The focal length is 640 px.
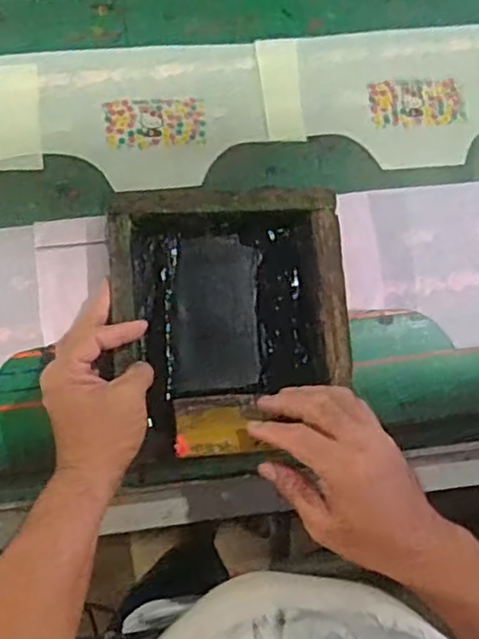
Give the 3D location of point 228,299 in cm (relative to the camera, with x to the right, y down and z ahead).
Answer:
(-1.1, -1.9, 62.2)

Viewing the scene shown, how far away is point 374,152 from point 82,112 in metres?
0.30

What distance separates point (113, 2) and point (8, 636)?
24.08 inches

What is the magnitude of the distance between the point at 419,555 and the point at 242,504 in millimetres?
182

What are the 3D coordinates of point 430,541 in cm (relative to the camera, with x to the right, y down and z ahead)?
(13.3, 15.5, 44.8)

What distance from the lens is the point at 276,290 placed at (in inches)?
24.53

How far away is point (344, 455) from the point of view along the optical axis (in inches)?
17.99

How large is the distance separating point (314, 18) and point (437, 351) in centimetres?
38.1

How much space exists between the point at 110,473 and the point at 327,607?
18.9 centimetres

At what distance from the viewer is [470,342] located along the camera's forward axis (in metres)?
0.63

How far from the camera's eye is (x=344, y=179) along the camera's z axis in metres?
0.66

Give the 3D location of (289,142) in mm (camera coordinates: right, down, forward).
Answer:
(51, -180, 671)

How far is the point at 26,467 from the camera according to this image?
59.6 cm

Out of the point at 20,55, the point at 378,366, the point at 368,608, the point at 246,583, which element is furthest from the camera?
the point at 20,55

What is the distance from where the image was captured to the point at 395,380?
1.982 ft

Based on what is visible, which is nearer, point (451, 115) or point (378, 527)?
point (378, 527)

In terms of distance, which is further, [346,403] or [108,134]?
[108,134]

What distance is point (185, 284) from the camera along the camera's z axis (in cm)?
61.9

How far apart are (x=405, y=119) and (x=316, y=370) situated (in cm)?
29.0

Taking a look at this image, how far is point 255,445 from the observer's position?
0.51 m

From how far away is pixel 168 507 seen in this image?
23.04 inches

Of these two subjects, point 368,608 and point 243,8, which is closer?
point 368,608

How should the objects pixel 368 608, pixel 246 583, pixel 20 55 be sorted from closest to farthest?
1. pixel 368 608
2. pixel 246 583
3. pixel 20 55
